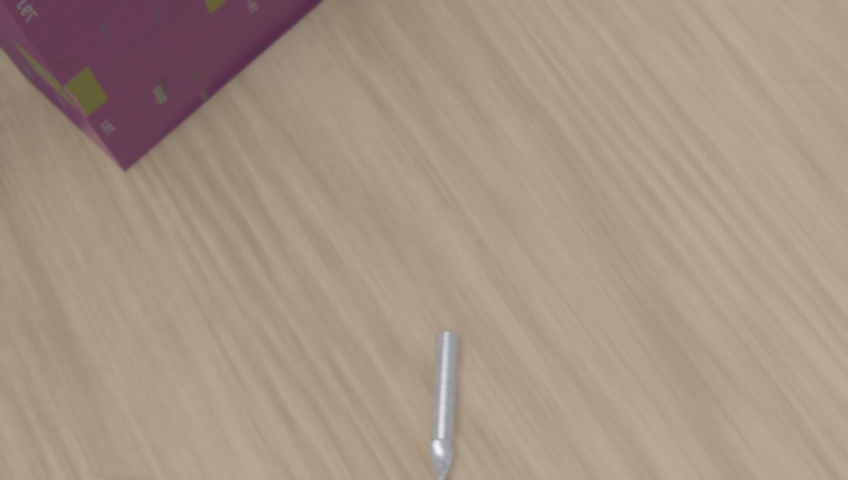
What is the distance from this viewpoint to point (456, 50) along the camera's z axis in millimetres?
337

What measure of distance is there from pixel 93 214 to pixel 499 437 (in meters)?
0.16

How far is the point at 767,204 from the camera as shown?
0.32 metres

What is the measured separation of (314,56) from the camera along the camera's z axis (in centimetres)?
33.5

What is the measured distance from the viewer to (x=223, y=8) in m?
0.29

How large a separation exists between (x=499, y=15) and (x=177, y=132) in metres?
0.13

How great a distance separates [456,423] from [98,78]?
0.512 feet

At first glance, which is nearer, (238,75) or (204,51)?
(204,51)

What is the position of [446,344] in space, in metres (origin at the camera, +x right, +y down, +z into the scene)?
(0.007, 0.034, 0.289)

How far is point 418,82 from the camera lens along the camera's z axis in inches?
13.05

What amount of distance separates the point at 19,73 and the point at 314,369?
16.1 centimetres

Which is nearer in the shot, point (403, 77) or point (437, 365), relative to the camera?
point (437, 365)

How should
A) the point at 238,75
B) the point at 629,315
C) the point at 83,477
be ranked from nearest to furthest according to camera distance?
the point at 83,477
the point at 629,315
the point at 238,75

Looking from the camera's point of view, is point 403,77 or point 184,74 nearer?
point 184,74

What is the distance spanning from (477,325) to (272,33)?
13.4cm

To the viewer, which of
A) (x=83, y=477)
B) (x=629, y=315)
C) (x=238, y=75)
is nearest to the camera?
(x=83, y=477)

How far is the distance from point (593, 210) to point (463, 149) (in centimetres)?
5.2

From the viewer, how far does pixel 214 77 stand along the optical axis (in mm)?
319

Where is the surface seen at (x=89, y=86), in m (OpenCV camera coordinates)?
(-0.102, -0.047, 0.269)

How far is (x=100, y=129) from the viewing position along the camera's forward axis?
0.944 ft

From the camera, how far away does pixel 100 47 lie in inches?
10.26

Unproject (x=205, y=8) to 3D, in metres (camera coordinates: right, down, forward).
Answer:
(-0.071, -0.075, 0.287)

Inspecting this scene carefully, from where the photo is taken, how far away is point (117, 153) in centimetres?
30.4
